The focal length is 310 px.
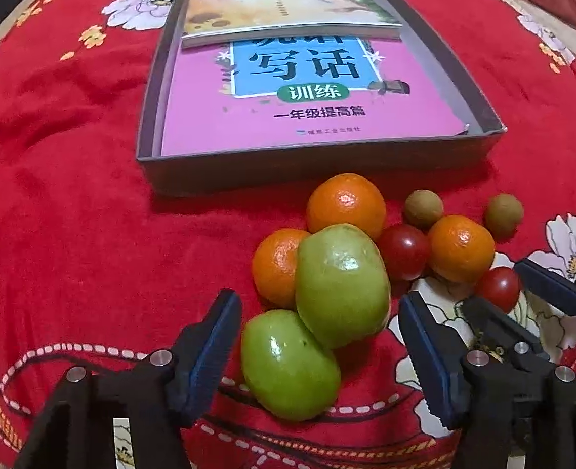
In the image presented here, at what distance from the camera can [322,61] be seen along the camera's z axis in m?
0.220

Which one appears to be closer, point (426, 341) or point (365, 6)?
point (426, 341)

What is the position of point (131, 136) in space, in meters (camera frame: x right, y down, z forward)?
(-0.109, -0.064, 0.188)

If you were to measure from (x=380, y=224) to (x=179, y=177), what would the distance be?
4.18 inches

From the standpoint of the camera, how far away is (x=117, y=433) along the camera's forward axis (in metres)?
0.126

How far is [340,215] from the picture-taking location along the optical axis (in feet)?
0.478

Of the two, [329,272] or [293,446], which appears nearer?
[329,272]

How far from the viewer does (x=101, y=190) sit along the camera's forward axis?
16.7 centimetres

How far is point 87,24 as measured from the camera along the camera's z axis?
0.239 metres

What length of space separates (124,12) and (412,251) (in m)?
0.366

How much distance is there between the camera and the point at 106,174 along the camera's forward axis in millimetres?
173

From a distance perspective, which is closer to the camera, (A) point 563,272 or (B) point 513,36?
(A) point 563,272

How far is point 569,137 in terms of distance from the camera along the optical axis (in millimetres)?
204

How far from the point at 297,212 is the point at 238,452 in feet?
0.439

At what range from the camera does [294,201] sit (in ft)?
0.572

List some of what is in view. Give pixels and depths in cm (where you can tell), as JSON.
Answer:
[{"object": "box", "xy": [310, 167], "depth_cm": 16.5}, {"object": "green fruit", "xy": [290, 363], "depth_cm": 12.1}, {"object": "red blanket", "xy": [51, 172]}]

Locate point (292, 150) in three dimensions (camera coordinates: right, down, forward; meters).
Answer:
(0.002, -0.040, 0.147)

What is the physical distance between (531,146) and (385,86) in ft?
0.453
